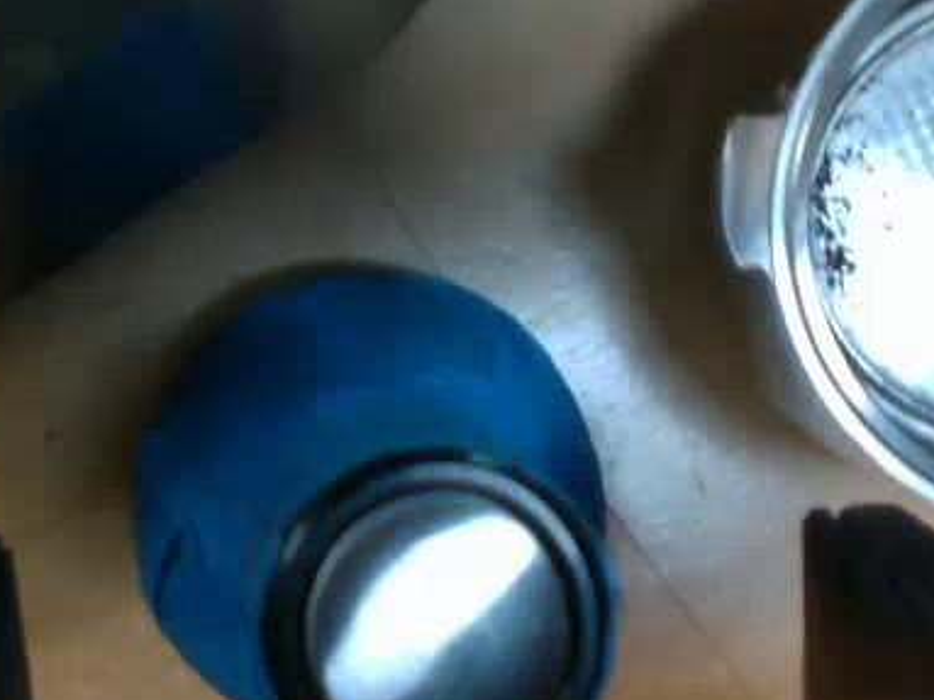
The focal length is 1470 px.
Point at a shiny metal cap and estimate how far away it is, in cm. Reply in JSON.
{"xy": [435, 637], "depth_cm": 9.9}
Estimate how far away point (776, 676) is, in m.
0.173
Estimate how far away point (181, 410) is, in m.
0.153
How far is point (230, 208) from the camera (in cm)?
16.7
